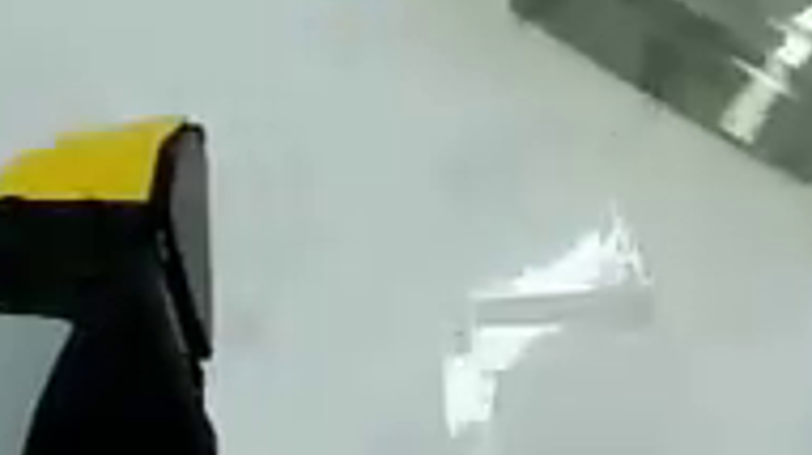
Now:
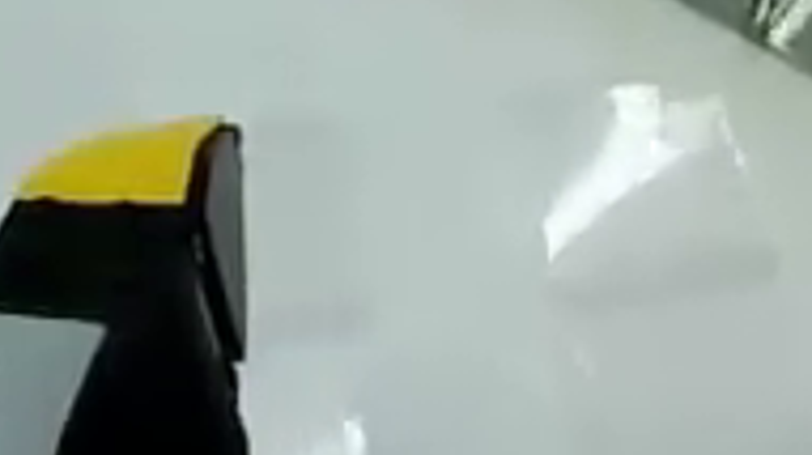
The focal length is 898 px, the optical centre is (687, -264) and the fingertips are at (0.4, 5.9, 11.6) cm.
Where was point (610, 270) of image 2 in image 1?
[519, 318]
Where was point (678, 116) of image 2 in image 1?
[582, 171]
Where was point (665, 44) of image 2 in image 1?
[572, 100]
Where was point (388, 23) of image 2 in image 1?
[314, 72]
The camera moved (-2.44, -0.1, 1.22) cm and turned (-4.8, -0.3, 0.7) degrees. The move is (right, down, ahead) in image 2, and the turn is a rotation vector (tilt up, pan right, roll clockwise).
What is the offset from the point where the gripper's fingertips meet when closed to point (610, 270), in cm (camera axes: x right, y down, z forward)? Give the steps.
Match in image 1: (519, 318)
Lens distortion: too large to triangulate
Depth ≈ 18.0 cm
Right of the camera ≈ -1.8 cm
Down from the camera ≈ 12.3 cm
From the fingertips = (right, down, depth) - fingertips = (-1.8, 12.3, 18.0) - (0.4, 5.9, 11.6) = (-2.2, 6.4, 6.4) cm
If I closed now, would that point be between the fingertips? no
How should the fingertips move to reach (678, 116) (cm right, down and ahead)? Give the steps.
Match in image 1: (582, 171)
Lens distortion: too large to triangulate
Depth ≈ 21.7 cm
Right of the camera ≈ -0.2 cm
Down from the camera ≈ 9.8 cm
From the fingertips = (right, down, depth) - fingertips = (-0.2, 9.8, 21.7) - (0.4, 5.9, 11.6) = (-0.6, 3.9, 10.1) cm
If I closed now, would that point be between the fingertips? no
